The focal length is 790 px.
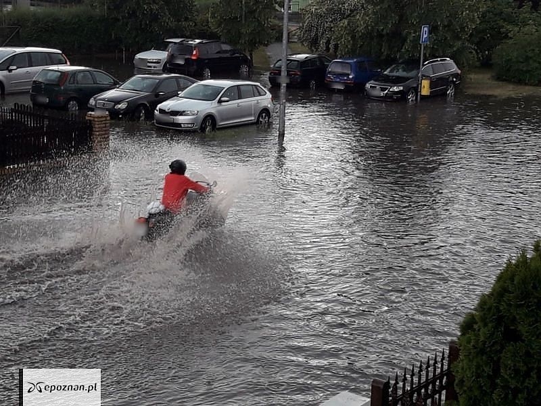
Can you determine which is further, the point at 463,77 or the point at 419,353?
the point at 463,77

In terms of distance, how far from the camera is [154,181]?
52.2 feet

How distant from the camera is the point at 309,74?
108 feet

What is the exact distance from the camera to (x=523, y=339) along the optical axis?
15.9ft

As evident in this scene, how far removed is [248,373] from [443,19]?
2685 cm

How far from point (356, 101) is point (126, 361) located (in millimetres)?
23052

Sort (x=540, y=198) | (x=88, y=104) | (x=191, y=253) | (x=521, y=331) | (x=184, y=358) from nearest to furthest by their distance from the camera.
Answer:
1. (x=521, y=331)
2. (x=184, y=358)
3. (x=191, y=253)
4. (x=540, y=198)
5. (x=88, y=104)

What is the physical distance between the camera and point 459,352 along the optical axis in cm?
536

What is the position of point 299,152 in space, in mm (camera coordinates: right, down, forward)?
(711, -1247, 19547)

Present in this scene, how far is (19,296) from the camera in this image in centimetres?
951

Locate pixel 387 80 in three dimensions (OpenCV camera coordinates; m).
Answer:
(4.47, -4.68, 30.09)

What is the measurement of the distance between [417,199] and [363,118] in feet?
35.1

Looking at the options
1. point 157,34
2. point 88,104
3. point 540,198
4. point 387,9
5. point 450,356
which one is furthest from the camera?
point 157,34

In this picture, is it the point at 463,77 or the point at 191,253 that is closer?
the point at 191,253

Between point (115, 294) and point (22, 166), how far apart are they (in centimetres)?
735

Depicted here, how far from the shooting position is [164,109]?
2164 cm

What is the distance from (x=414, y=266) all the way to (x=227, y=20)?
29.9 meters

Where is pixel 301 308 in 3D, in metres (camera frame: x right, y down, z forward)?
(0.38, 1.29, 9.66)

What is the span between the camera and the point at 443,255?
11.9m

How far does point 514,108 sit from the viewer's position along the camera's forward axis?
94.6 feet

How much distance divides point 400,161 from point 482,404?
14338 millimetres

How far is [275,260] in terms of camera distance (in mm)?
11383
